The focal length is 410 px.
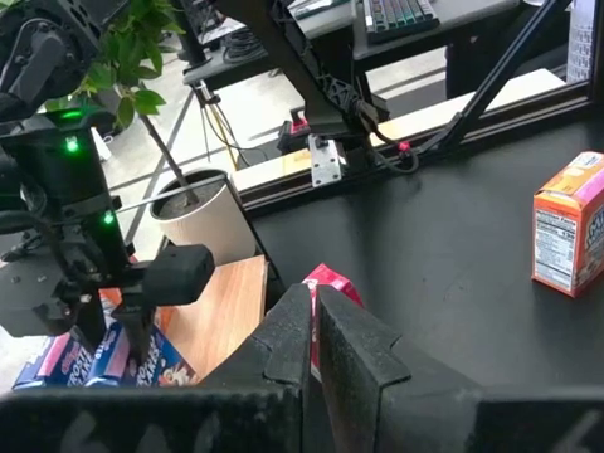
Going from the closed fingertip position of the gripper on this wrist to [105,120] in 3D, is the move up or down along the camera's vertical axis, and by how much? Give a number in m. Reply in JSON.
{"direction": "up", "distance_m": 0.100}

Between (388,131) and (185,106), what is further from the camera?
(185,106)

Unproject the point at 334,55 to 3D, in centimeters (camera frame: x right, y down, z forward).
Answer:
(7.7, -41.9, 100.9)

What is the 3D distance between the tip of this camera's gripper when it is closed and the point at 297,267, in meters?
0.476

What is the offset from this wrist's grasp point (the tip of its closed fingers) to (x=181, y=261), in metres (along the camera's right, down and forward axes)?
(-0.093, 0.006, 0.189)

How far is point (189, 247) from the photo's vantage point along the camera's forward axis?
1.062 ft

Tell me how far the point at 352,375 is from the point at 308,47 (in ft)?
1.672

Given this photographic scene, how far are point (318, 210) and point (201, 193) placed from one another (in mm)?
193

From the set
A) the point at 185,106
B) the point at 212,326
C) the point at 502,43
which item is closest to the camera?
the point at 212,326

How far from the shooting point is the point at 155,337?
380 millimetres

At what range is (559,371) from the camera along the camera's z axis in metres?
0.374

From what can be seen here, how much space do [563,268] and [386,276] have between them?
0.608 feet

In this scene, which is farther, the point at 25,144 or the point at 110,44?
the point at 110,44

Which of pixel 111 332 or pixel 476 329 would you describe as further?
pixel 476 329

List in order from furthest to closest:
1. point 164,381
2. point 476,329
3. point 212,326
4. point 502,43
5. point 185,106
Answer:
point 185,106 > point 502,43 > point 212,326 > point 476,329 > point 164,381

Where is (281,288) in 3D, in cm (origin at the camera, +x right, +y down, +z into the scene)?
(-3.0, 8.7, 56.6)

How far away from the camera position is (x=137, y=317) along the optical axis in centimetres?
30.6

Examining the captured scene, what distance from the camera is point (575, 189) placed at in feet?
1.175

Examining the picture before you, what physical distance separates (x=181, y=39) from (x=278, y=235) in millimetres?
675

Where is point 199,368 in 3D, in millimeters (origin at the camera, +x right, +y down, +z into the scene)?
(-117, 160, 452)

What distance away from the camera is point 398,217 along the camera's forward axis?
594mm

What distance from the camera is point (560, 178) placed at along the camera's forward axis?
37.4 cm

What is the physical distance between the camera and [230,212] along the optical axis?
0.549 m

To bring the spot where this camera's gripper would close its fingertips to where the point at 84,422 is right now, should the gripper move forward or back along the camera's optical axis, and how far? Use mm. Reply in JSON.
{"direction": "back", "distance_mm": 76}

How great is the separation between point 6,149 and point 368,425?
274 millimetres

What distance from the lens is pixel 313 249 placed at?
1.969ft

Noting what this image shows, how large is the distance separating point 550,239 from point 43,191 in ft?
1.405
